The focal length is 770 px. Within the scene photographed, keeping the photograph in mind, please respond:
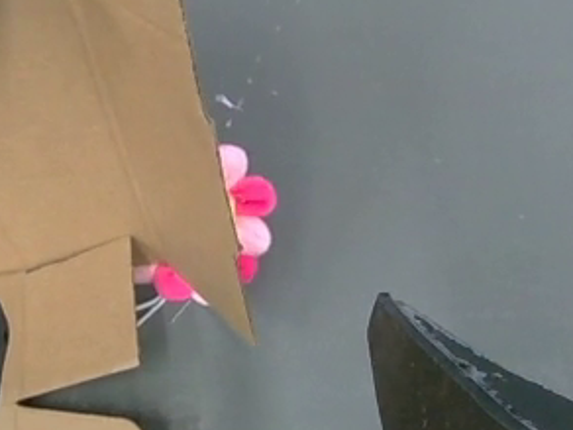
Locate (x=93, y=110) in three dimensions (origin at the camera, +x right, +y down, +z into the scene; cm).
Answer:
(-6.4, -3.4, 24.9)

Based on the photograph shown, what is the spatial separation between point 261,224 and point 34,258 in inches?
3.83

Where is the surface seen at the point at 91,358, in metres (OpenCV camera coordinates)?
(-0.076, 0.056, 0.294)

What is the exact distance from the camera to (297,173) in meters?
0.340

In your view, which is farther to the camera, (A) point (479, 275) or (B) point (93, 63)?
(A) point (479, 275)

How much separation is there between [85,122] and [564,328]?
0.669 ft

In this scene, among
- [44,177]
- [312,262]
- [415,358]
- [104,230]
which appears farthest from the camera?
[312,262]

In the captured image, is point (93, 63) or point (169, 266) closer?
point (93, 63)

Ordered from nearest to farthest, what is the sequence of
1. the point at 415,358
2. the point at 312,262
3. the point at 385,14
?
the point at 415,358, the point at 312,262, the point at 385,14

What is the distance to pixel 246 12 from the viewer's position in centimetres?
36.2

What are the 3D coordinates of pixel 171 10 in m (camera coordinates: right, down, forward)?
(-0.027, -0.048, 0.180)

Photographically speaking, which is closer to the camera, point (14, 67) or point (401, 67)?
point (14, 67)

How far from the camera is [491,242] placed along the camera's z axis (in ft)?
1.081

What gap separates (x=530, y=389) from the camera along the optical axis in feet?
0.339

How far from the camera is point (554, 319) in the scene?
32.0 cm

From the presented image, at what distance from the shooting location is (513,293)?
0.323m

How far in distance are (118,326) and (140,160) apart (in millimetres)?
73

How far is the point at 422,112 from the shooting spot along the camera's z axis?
0.346 m

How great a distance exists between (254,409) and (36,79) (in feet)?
0.521

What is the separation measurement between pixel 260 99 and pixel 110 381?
0.462 feet

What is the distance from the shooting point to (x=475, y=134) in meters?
0.342

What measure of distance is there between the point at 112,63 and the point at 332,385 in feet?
0.533

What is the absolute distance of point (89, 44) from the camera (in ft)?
0.734
